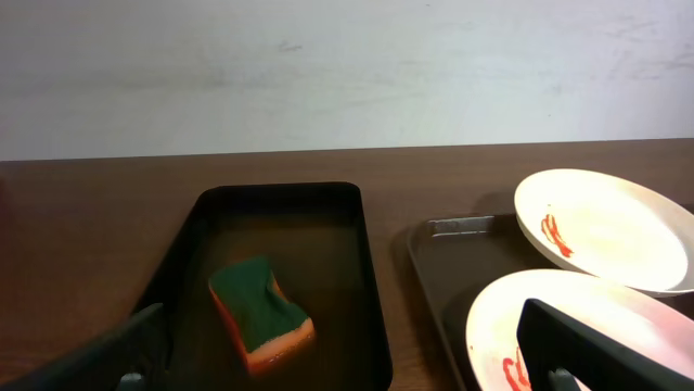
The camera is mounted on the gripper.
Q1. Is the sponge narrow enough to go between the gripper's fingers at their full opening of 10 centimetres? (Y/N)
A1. Y

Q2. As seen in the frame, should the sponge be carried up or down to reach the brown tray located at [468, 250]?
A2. up

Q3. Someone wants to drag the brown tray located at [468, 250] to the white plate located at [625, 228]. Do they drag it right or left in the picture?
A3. right

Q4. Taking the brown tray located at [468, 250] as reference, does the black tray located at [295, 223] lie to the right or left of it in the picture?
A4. left

